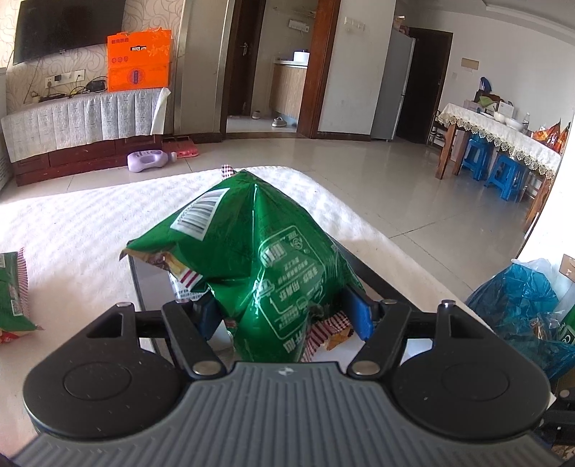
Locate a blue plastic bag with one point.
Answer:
(521, 305)

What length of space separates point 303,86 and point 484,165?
2524 millimetres

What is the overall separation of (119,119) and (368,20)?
260.3 cm

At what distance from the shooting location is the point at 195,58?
1.669m

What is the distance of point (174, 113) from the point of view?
1.825 meters

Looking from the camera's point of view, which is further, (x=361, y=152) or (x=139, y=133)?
(x=361, y=152)

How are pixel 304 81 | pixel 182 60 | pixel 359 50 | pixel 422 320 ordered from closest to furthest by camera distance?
1. pixel 422 320
2. pixel 182 60
3. pixel 359 50
4. pixel 304 81

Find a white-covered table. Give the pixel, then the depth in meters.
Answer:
[90, 223], 0.264 meters

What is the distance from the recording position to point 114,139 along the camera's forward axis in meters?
1.367

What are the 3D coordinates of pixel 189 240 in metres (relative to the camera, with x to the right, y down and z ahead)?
(-0.038, 0.006, 0.100)

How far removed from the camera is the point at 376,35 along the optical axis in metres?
2.327

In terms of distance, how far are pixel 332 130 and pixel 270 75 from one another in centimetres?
135.0

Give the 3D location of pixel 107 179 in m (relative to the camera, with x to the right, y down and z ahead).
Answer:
(-1.091, -0.271, 1.341)

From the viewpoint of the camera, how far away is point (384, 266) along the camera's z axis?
278 mm

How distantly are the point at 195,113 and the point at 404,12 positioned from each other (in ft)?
14.986

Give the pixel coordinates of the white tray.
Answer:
[363,269]

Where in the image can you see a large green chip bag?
[259, 259]

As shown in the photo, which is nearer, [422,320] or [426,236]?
[422,320]

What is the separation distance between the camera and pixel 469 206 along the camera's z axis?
1904 mm

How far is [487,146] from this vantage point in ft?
8.761

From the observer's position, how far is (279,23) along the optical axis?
288.8 centimetres
